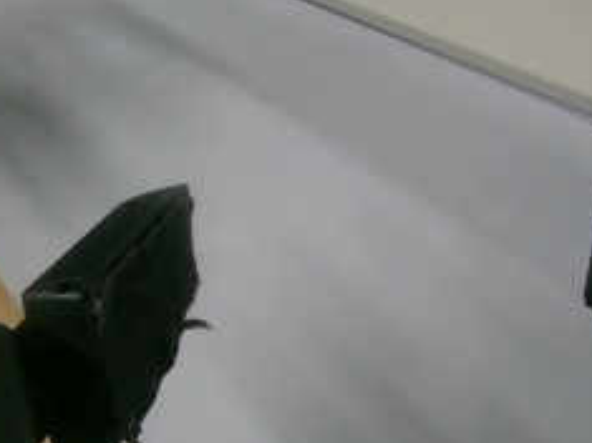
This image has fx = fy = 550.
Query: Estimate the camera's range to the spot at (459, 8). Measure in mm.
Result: 281 millimeters.
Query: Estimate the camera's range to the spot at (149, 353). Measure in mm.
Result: 79 millimeters.
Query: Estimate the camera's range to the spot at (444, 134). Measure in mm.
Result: 249 millimeters.
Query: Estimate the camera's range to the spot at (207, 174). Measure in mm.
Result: 269 millimeters.
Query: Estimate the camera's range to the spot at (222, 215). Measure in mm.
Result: 251 millimeters.
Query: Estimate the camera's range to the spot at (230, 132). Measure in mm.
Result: 284 millimeters.
